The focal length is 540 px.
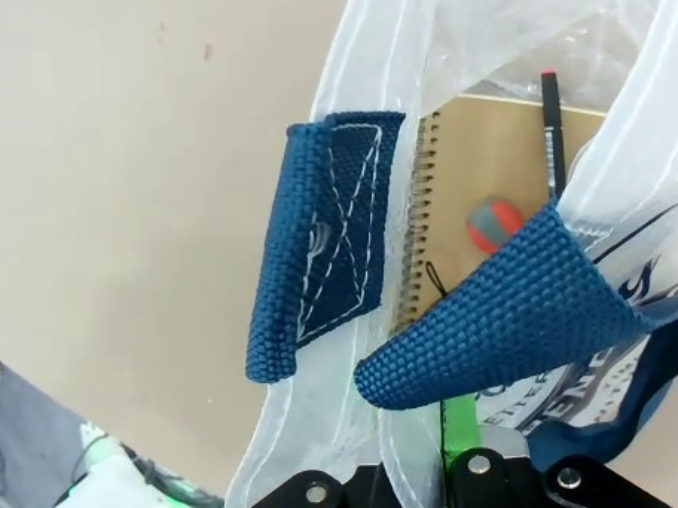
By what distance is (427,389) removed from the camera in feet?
0.294

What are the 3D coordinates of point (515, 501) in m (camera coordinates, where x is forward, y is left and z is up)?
(0.086, -0.031, -0.044)

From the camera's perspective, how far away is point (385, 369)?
91mm

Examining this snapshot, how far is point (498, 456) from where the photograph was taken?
101 mm

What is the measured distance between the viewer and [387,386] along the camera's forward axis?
9.1 centimetres

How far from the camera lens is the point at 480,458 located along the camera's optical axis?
0.329 ft

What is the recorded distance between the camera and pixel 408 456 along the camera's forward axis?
0.101 meters

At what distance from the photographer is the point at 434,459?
4.14 inches

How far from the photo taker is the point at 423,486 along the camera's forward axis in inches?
3.85
